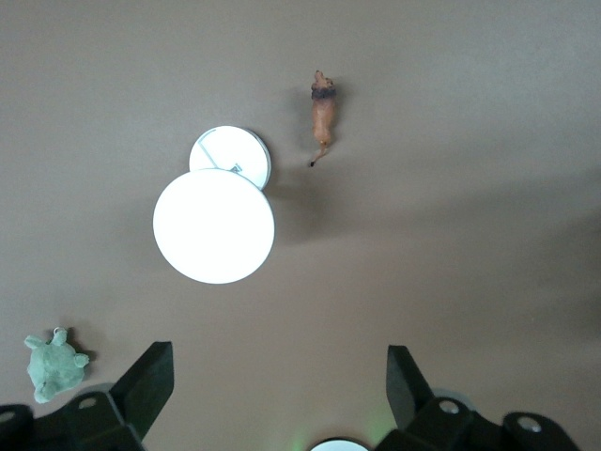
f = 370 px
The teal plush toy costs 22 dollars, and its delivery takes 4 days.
Input: Tell which is farther away: the lion near [323, 112] or the point near [213, 225]. Reply in plain English.
Output: That would be the lion.
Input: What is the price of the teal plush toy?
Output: The teal plush toy costs 22 dollars.
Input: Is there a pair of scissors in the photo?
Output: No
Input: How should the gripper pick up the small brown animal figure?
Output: Gently, around its body
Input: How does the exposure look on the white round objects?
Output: They are overexposed, so most of their surface detail is washed out.
Input: For this photo, is pixel [432, 359] or pixel [451, 419] closer to the camera? Reply in plain English.
Output: Pixel [451, 419] is nearer the lens.
Input: Quick one: depth of pixel [364, 234]? Roughly is fine. Reply in plain English.
Output: Roughly 59 cm from the viewpoint.
